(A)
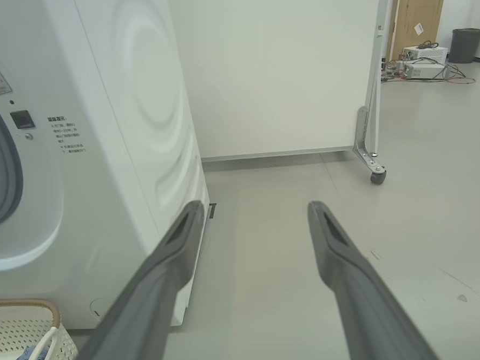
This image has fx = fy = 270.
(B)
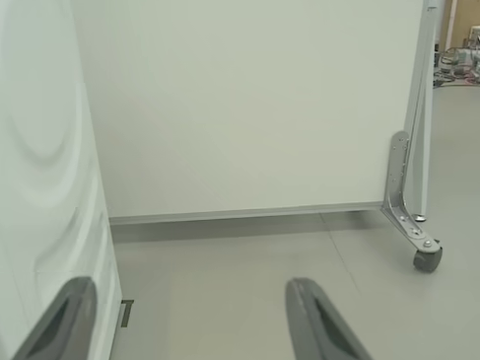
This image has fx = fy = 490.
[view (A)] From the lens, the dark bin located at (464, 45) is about 300 centimetres away.
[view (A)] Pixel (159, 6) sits 56 centimetres from the camera.
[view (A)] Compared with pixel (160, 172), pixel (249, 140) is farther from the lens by 59 centimetres.
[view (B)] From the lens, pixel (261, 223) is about 129 centimetres away.
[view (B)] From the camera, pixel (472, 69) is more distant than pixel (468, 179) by 103 centimetres.
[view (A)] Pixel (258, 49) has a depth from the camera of 93 centimetres.
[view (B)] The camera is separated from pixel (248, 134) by 108 centimetres.
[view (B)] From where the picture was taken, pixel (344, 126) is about 110 centimetres away.
